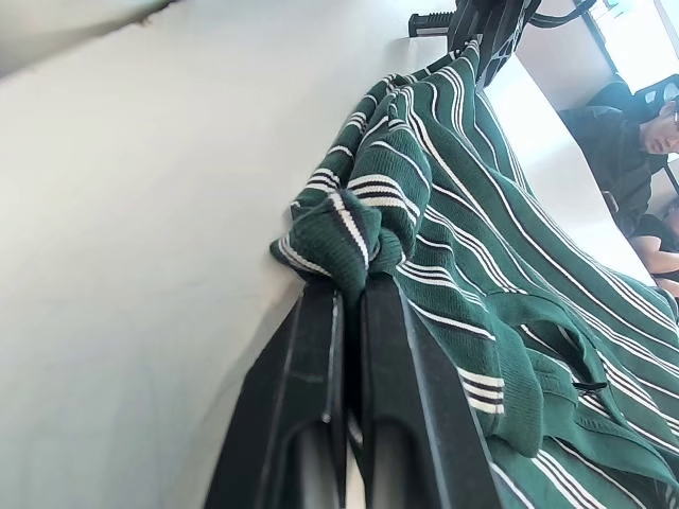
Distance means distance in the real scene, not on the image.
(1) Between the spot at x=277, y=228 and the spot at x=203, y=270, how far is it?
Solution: I get 2.4 centimetres.
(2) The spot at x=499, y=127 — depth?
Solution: Close to 23.7 centimetres.
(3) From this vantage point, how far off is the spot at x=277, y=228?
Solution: Looks like 9.7 centimetres.
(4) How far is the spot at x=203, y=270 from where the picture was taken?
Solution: Roughly 8.6 centimetres from the viewpoint.
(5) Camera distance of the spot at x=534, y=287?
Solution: The spot at x=534, y=287 sits about 18.8 centimetres away.
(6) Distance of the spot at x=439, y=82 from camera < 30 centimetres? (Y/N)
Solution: Y
